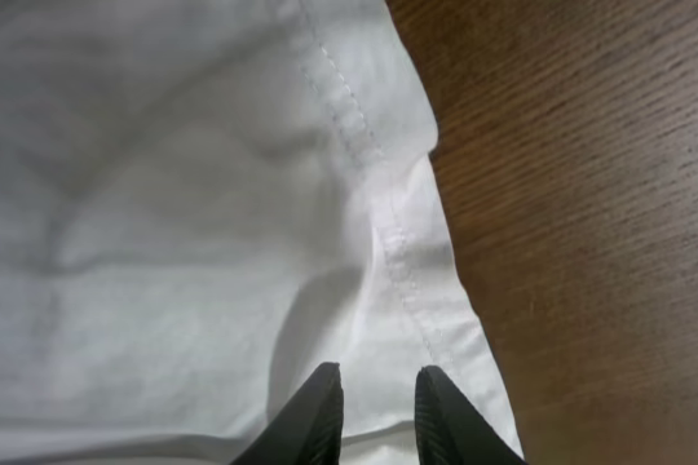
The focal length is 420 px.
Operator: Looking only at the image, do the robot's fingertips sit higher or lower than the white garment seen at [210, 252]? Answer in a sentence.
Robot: In the image, the robot's fingertips appear lower than the white garment seen at [210, 252].
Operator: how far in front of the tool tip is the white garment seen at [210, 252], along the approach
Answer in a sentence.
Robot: The white garment seen at [210, 252] is 1.9 inches ahead.
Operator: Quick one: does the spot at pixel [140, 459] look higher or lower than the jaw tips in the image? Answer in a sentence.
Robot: In the image, the spot at pixel [140, 459] appears lower than the jaw tips.
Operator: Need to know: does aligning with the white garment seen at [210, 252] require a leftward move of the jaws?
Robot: Yes
